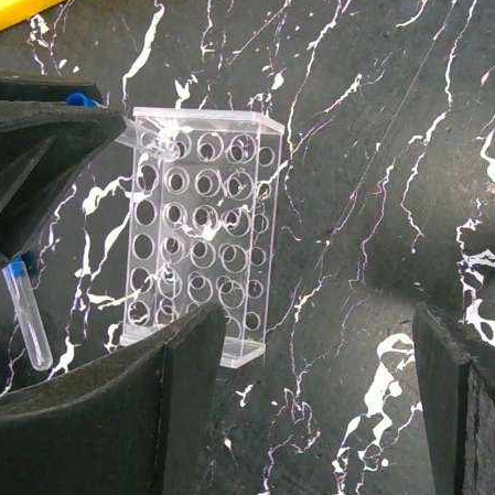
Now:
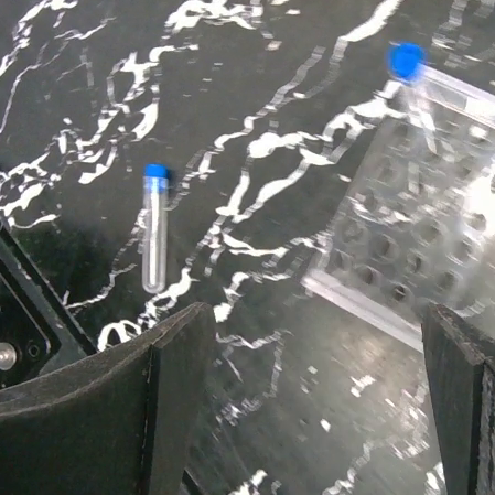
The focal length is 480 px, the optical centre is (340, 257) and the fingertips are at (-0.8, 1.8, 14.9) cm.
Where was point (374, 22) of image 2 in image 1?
[145, 52]
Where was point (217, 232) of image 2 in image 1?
[80, 294]
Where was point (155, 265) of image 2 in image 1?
[39, 343]
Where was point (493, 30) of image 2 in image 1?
[245, 19]
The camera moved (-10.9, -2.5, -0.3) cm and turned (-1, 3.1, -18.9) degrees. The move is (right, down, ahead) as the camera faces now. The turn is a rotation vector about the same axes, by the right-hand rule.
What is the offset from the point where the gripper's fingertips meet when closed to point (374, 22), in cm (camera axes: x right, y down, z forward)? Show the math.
In image 1: (145, 52)
Lens distortion: small
Without the rotation = (145, 52) rotated by (1, -3.1, 18.9) degrees = (194, -20)
Disparity in x = 194 − 374 = -180 px
Pixels from centre = 194 − 340 = -146 px
Depth = (focal length × move right − pixels from centre × move ahead) / disparity = (480 × (-10.9) − (-146) × (-0.3)) / (-180) = (-5232 − 43.8) / (-180) = -5275.8 / (-180) = 29.3 cm
Right of the camera ≈ 2.1 cm
Down from the camera ≈ -14.5 cm
Offset = (right, down, depth) − fingertips = (2.1, -14.5, 29.3) − (-0.8, 1.8, 14.9) = (2.9, -16.3, 14.4) cm
If I closed now, would that point be between the fingertips? no
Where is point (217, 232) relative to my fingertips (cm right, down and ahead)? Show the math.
In image 1: (80, 294)
Lens distortion: small
Without the rotation = (80, 294) rotated by (1, -3.1, 18.9) degrees = (49, 193)
Disparity in x = 49 − 217 = -168 px
Pixels from centre = 49 − 340 = -291 px
Depth = (focal length × move right − pixels from centre × move ahead) / disparity = (480 × (-10.9) − (-291) × (-0.3)) / (-168) = (-5232 − 87.3) / (-168) = -5319.3 / (-168) = 31.7 cm
Right of the camera = (x − centre x) × depth / focal length = (217 − 340) × 31.7 / 480 = -8.1 cm
Down from the camera = (y − centre y) × depth / focal length = (232 − 257) × 31.7 / 480 = -1.7 cm
Offset = (right, down, depth) − fingertips = (-8.1, -1.7, 31.7) − (-0.8, 1.8, 14.9) = (-7.3, -3.5, 16.8) cm
If I closed now, would that point be between the fingertips? no
